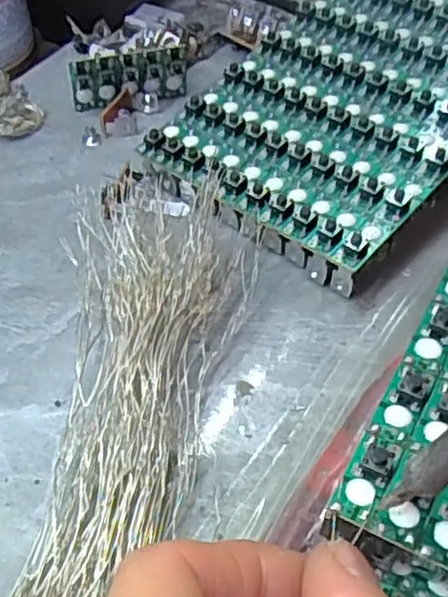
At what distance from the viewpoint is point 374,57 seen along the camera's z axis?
10.48 inches

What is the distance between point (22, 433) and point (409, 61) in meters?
0.191

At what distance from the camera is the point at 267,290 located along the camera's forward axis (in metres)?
0.221

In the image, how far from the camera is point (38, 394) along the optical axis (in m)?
0.189

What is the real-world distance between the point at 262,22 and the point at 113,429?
206 millimetres

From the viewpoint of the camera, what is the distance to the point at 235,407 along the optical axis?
0.622 ft

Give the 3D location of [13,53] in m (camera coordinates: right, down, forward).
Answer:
(-0.096, -0.109, 0.307)

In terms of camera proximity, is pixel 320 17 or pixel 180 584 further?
pixel 320 17

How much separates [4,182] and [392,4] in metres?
0.164

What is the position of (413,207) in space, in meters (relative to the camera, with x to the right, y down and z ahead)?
(0.059, -0.027, 0.222)

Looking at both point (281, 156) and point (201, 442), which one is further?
point (281, 156)

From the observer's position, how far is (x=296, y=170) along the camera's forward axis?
234 mm

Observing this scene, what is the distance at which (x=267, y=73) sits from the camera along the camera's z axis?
0.869ft

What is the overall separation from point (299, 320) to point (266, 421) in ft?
0.130

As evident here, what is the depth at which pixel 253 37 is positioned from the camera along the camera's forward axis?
1.001ft

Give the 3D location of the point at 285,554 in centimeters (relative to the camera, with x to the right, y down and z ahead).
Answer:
(1.2, 5.0, 12.4)

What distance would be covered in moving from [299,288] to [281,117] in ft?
0.227

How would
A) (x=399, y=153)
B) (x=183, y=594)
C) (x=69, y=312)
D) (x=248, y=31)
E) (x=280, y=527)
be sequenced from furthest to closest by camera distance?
(x=248, y=31), (x=399, y=153), (x=69, y=312), (x=280, y=527), (x=183, y=594)

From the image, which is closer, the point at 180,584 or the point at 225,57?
the point at 180,584

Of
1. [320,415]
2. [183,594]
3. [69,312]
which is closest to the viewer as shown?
[183,594]

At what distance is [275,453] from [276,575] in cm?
6.1

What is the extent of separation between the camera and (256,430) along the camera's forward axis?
0.606 feet

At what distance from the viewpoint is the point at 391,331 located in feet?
0.692
